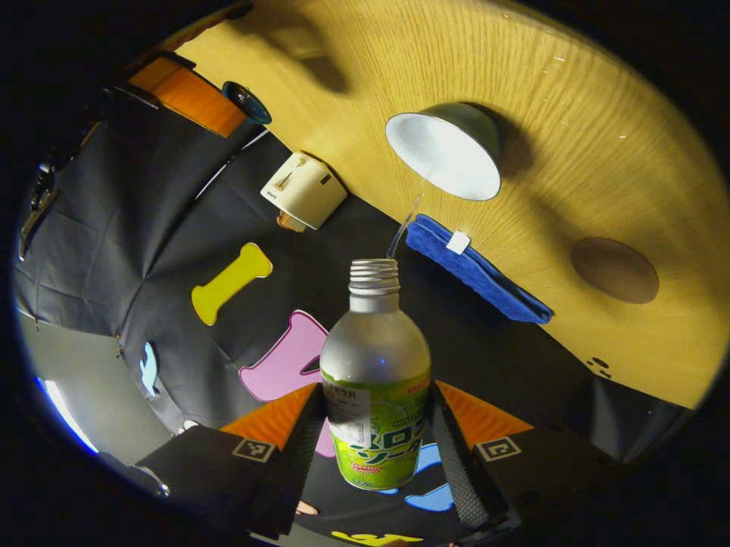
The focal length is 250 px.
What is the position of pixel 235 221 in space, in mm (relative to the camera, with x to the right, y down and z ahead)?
(-386, -176, 637)

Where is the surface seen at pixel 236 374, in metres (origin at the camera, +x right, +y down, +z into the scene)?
(-0.319, 0.277, 0.492)

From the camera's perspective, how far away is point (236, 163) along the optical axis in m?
0.581

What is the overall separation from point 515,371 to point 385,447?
0.413 meters

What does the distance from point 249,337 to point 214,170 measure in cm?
54.5

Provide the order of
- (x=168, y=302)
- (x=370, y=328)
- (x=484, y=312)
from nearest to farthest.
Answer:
1. (x=370, y=328)
2. (x=484, y=312)
3. (x=168, y=302)

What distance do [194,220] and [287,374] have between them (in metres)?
0.559

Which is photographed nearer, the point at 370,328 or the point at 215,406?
the point at 370,328

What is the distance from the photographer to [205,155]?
0.523 m

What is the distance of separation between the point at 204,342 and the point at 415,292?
1.882 ft

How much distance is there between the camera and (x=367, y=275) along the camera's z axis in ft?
0.382

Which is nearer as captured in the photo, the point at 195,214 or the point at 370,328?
the point at 370,328

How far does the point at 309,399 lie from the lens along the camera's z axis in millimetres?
110

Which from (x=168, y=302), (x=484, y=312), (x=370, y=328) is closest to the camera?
(x=370, y=328)

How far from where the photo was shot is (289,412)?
95 millimetres

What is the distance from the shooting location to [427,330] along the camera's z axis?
446 mm

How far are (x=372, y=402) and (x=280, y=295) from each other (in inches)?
18.29

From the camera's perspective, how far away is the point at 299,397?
111 millimetres

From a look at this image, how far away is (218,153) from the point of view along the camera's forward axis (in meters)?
0.540

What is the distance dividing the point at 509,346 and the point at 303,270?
1.541 feet

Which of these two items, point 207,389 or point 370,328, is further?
point 207,389

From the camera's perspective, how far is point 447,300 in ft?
1.512

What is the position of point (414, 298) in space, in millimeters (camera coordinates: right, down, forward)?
(98, 56, 476)
